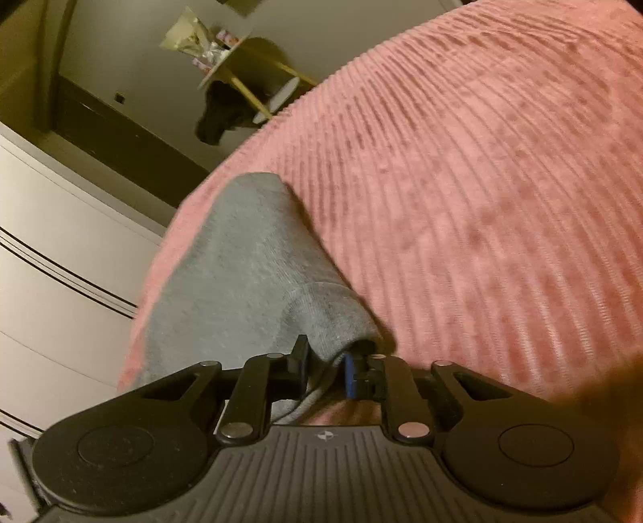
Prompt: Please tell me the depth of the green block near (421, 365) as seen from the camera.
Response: I'd need a view that shows the green block, and this one doesn't.

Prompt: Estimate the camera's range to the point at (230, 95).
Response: The point at (230, 95) appears at a camera distance of 1652 millimeters.

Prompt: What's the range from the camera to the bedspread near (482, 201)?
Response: The bedspread near (482, 201) has a depth from the camera of 133 millimeters.

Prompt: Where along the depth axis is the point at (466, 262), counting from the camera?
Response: The z-distance from the camera to the point at (466, 262) is 128 millimeters.

